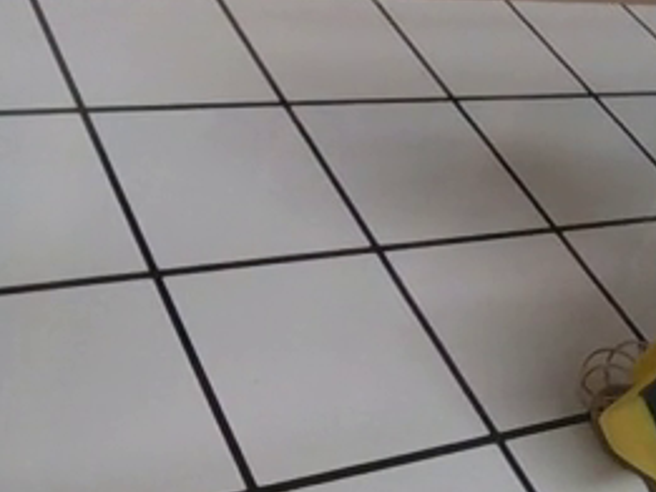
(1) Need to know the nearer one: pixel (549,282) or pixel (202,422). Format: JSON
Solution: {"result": "pixel (202,422)"}
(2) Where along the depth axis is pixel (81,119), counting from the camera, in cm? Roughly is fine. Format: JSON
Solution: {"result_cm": 43}
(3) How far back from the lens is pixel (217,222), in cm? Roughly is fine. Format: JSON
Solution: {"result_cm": 41}
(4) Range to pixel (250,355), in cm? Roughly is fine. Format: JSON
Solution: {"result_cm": 36}
